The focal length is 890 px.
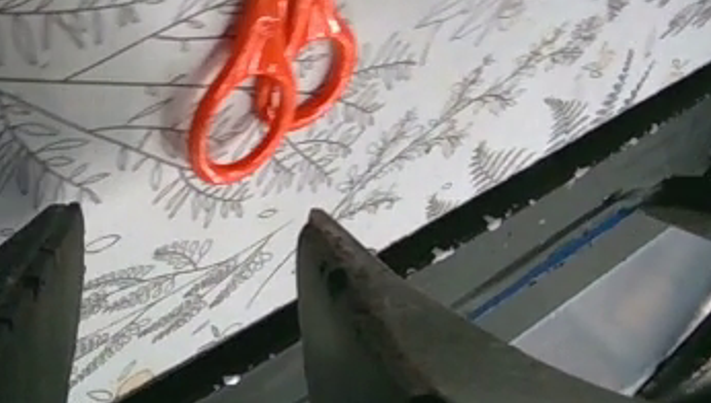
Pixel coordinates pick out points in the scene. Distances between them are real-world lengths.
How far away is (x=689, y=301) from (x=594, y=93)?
1.861 feet

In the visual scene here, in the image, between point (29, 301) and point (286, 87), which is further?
point (286, 87)

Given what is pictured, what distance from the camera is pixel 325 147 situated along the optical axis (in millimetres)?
201

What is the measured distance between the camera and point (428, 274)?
1.005 ft

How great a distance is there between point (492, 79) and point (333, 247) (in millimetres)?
132

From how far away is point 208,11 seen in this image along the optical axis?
0.14 metres

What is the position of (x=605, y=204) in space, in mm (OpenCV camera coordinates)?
(104, 0, 404)

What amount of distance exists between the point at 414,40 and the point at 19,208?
0.312 ft

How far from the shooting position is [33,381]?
0.10m

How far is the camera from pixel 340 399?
0.10 metres

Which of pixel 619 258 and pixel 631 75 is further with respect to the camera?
pixel 619 258

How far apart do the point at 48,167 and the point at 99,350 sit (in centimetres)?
6.4

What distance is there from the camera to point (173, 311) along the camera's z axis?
0.20 metres

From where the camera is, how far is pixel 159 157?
15.9 centimetres

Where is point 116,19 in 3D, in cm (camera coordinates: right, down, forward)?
(-3.6, -2.7, 12.8)

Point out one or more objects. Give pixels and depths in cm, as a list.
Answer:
- orange-handled scissors (272, 48): 15.4 cm

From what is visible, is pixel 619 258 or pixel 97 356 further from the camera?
pixel 619 258

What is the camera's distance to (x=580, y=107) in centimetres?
30.2
